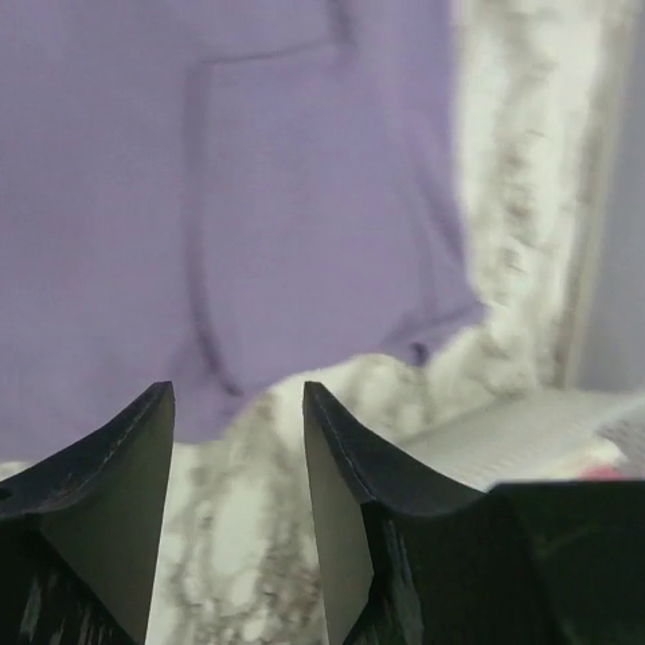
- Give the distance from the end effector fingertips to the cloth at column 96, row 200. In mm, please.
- 164 mm.
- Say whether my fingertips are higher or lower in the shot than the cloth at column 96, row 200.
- Lower.
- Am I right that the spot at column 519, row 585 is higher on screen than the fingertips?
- No.
